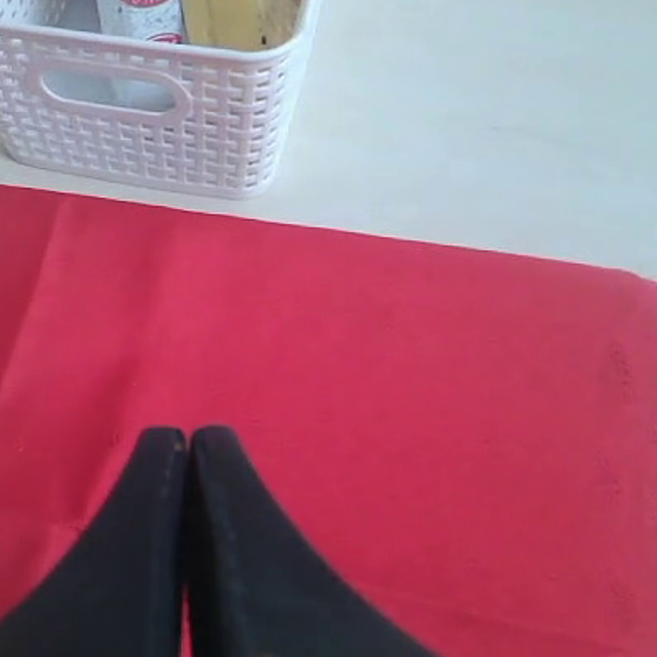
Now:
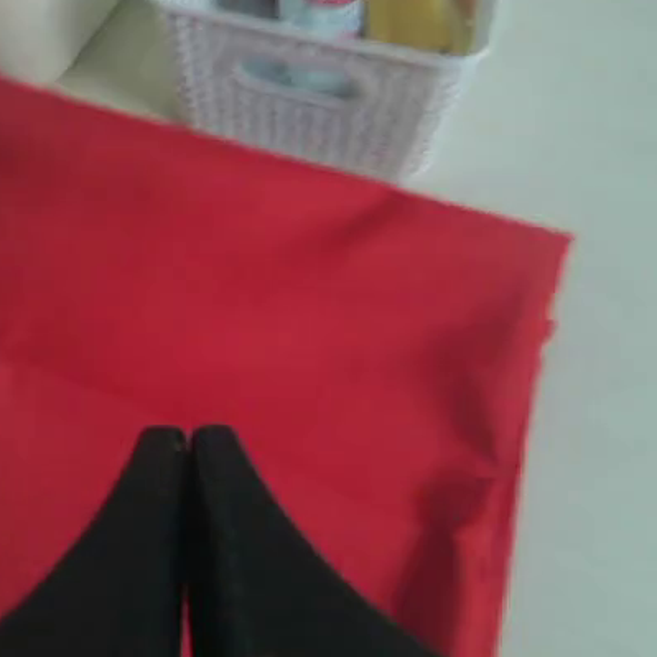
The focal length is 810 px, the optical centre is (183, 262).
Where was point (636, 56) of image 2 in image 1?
[498, 32]
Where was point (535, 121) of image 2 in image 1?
[394, 112]
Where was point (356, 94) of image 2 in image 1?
[172, 101]
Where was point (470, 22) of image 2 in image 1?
[297, 9]
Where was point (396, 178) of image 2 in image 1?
[237, 193]
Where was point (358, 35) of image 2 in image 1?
[177, 35]
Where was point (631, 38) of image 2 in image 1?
[492, 14]
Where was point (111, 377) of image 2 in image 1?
out of view
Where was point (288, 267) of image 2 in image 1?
[122, 303]
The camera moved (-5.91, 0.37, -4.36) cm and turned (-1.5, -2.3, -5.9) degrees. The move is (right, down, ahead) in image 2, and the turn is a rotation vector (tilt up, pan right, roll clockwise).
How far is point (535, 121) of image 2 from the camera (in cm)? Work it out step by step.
Same point in image 1: (394, 112)
Lens distortion: small
Corrected for the turn = (394, 112) rotated by (1.5, 2.3, 5.9) degrees = (446, 113)
Shift in x = 446 - 535 = -89 px
Pixels from centre = 446 - 183 = 263 px
Depth = (focal length * move right - pixels from centre * move ahead) / shift = (810 * (-5.91) - 263 * (-4.36)) / (-89) = (-4787.1 - (-1146.68)) / (-89) = -3640.42 / (-89) = 40.9 cm
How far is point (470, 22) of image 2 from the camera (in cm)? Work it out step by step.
Same point in image 1: (297, 9)
Lens distortion: small
Corrected for the turn = (297, 9) rotated by (1.5, 2.3, 5.9) degrees = (358, -1)
Shift in x = 358 - 470 = -112 px
Pixels from centre = 358 - 183 = 175 px
Depth = (focal length * move right - pixels from centre * move ahead) / shift = (810 * (-5.91) - 175 * (-4.36)) / (-112) = (-4787.1 - (-763)) / (-112) = -4024.1 / (-112) = 35.9 cm
